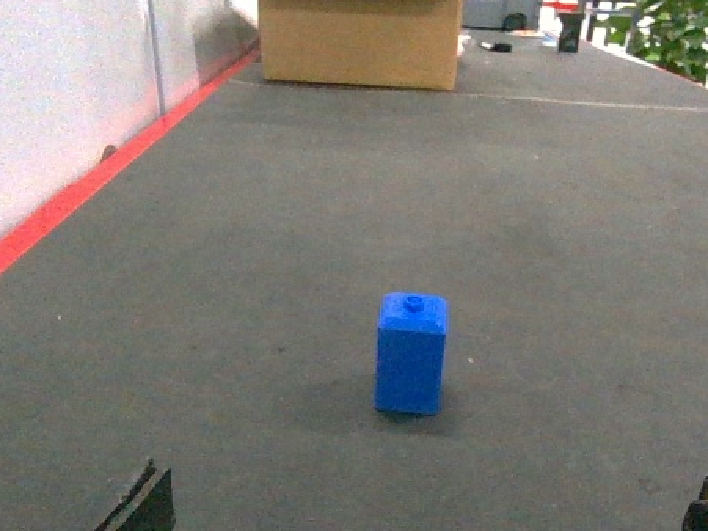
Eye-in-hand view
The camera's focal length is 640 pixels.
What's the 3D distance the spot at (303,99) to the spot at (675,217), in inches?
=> ~32.2 inches
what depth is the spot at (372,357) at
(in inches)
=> ~19.8 inches
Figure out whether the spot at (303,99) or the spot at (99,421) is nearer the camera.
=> The spot at (99,421)
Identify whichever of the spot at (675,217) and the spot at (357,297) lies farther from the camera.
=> The spot at (675,217)
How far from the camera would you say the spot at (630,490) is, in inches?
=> ~14.7 inches
